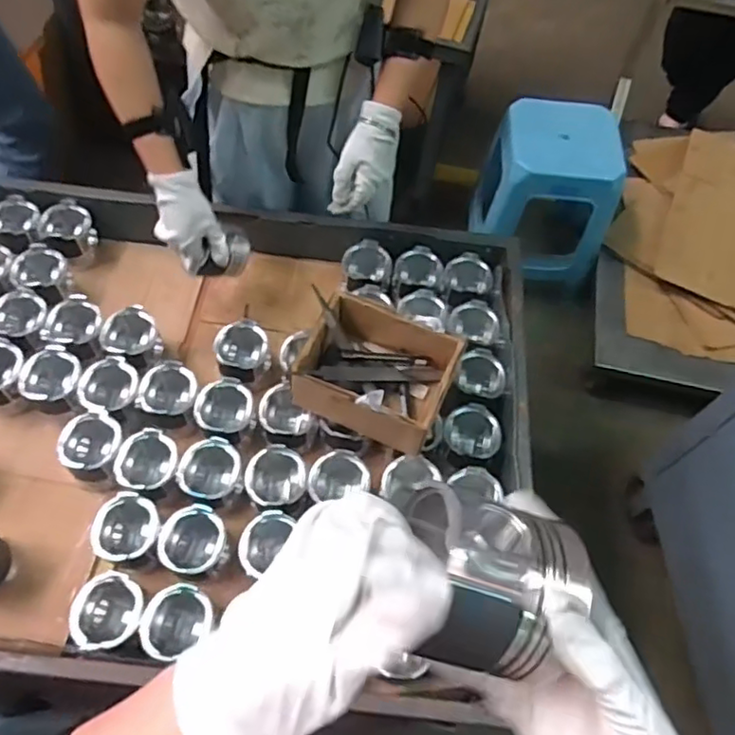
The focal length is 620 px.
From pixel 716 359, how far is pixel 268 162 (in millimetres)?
1172

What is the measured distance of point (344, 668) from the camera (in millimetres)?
259

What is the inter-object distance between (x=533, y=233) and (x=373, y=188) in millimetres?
1183

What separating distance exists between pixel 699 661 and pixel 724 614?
0.131m

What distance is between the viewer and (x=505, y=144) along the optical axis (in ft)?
5.084

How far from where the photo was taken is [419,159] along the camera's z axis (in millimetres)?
1525

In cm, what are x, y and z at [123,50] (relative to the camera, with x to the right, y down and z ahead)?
(-30.2, -39.3, 77.0)

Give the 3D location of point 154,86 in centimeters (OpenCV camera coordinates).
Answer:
(-27.9, -36.7, 81.2)

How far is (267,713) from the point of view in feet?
0.883

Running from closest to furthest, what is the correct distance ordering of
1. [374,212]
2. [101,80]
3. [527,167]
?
[101,80] < [374,212] < [527,167]

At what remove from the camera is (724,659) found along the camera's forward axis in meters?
1.101

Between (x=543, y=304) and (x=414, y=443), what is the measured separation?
46.09 inches

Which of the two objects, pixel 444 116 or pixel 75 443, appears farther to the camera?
pixel 444 116

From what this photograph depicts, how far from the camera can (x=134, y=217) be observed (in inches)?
43.33

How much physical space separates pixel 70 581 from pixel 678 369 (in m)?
1.358

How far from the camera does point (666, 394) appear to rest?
1.562 metres

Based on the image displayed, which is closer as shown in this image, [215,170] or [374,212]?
[215,170]

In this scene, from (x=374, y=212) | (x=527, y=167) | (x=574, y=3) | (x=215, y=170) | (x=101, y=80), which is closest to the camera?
(x=101, y=80)

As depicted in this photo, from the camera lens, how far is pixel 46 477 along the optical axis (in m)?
0.895

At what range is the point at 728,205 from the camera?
1650 mm

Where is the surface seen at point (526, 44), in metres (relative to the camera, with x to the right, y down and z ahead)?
(0.546, -1.108, 2.118)

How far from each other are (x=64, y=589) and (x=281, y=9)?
80.1 centimetres

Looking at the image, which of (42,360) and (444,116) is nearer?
(42,360)
